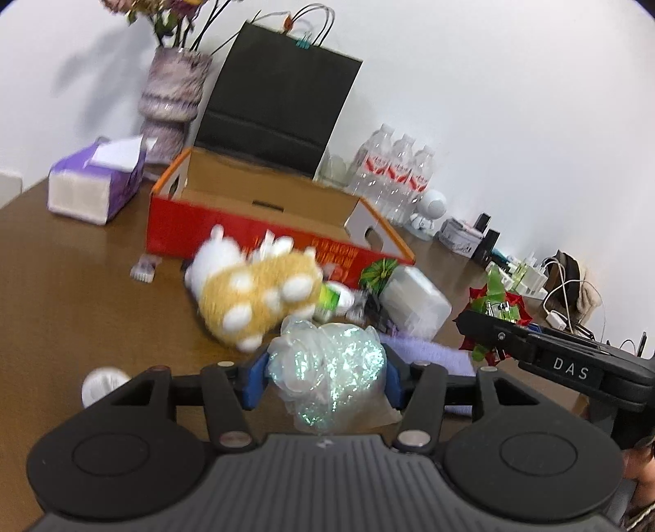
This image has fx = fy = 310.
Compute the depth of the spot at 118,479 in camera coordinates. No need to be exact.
4 cm from the camera.

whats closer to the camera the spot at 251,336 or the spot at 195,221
The closer one is the spot at 251,336.

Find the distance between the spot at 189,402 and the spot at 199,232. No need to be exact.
It comes to 24 cm.

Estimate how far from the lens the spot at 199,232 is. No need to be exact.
The depth is 30 cm.

